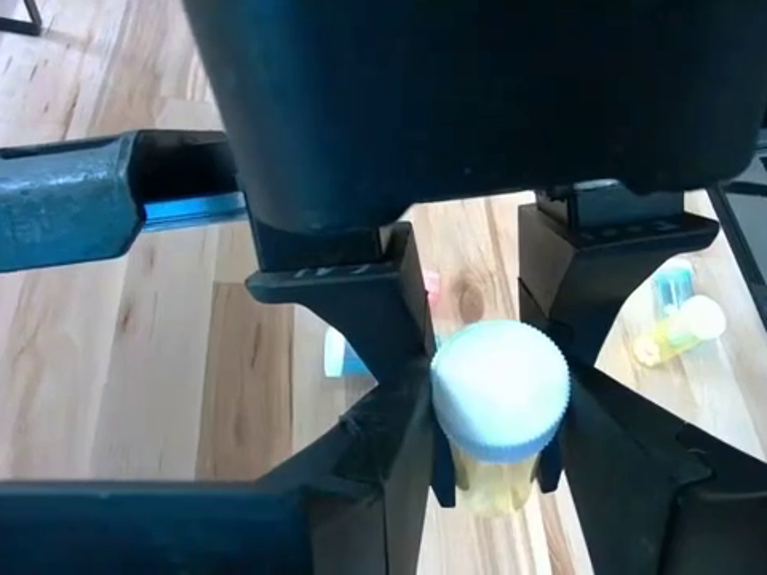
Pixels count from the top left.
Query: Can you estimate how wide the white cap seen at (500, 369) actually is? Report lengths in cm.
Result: Around 2.3 centimetres
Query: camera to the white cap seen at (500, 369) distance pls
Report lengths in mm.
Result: Around 91 millimetres
